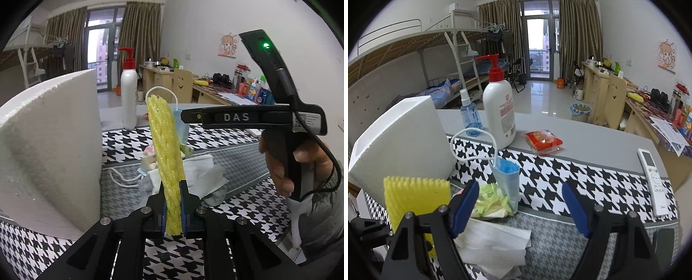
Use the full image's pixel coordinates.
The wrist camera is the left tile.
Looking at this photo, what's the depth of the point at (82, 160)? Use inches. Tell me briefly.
4.5 inches, roughly.
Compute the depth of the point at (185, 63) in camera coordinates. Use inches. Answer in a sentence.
I'd say 76.4 inches.
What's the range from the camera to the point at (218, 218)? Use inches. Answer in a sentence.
I'd estimate 2.6 inches.
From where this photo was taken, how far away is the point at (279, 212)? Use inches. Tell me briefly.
Approximately 6.6 inches.
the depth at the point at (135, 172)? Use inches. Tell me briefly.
8.5 inches.
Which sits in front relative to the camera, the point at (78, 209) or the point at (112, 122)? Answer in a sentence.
It's the point at (78, 209).
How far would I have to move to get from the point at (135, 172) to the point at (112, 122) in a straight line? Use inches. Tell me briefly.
7.6 inches or so.
